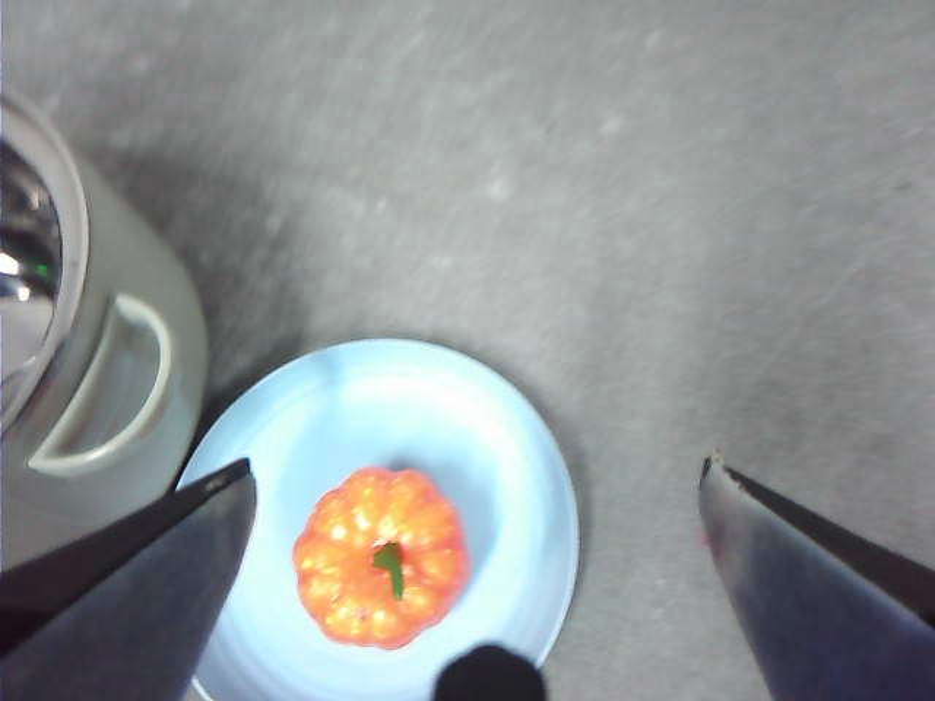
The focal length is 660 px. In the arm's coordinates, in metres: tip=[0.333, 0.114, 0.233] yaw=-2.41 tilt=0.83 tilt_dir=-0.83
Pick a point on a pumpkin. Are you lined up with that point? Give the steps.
Pumpkin: at (384, 557)
Where the gripper would land if it went straight down: (476, 595)
Gap right in the image ≈ -0.039 m
Gap up in the image ≈ 0.008 m
Image right, in the arm's axes = (cos(yaw), sin(yaw)) = (cos(-2.41), sin(-2.41)) = (-0.744, -0.668)
Image up, in the arm's axes = (-sin(yaw), cos(yaw)) = (0.668, -0.744)
Move = gap right · image right + gap up · image up = -0.039 · (-0.744, -0.668) + 0.008 · (0.668, -0.744) = (0.034, 0.020) m
New position = tip + move = (0.333, 0.114) + (0.034, 0.020) = (0.367, 0.134) m
Distance to move = √(0.034² + 0.020²) = 0.039 m
Lined up (within 0.02 m)? 0.039 ≥ 0.02, so no
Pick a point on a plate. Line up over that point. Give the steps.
Plate: at (495, 438)
Where the gripper would land if it went straight down: (476, 595)
Gap right in the image ≈ 0.010 m
Gap up in the image ≈ 0.077 m
Image right, in the arm's axes = (cos(yaw), sin(yaw)) = (cos(-2.41), sin(-2.41)) = (-0.744, -0.668)
Image up, in the arm's axes = (-sin(yaw), cos(yaw)) = (0.668, -0.744)
Move = gap right · image right + gap up · image up = 0.010 · (-0.744, -0.668) + 0.077 · (0.668, -0.744) = (0.044, -0.064) m
New position = tip + move = (0.333, 0.114) + (0.044, -0.064) = (0.377, 0.050) m
Distance to move = √(0.044² + (-0.064)²) = 0.078 m
Lined up to begin with (within 0.02 m)? 0.078 ≥ 0.02, so no
